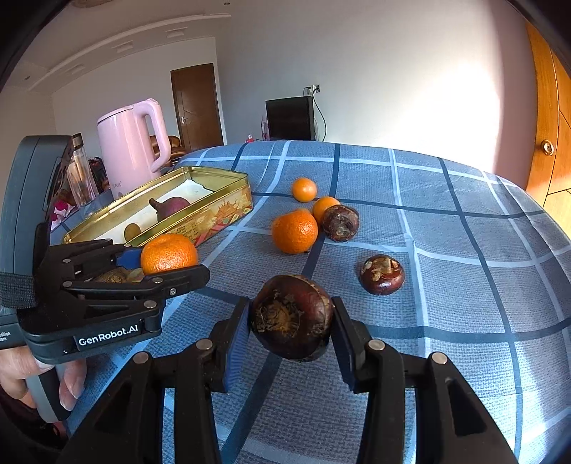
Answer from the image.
Question: If the photo were read like a map with north at the top, which of the orange located at (294, 231) or the pink kettle would be further south?
[a] the pink kettle
[b] the orange
Answer: b

Question: Taking error as where the robot ended minus where it should be, in image x increasing rightward: if it should be at the pink kettle but ended at the orange located at (294, 231), is the error negative or positive?
[a] positive
[b] negative
Answer: a

Question: A rope from the camera is just long enough to reach the orange located at (294, 231). Would it reach the pink kettle too?
[a] no
[b] yes
Answer: a

Question: Imagine a barrier running down the right edge of the frame. Which would be nearer to it sideways, the pink kettle or the dark brown fruit located at (290, 316)?
[a] the pink kettle
[b] the dark brown fruit
Answer: b

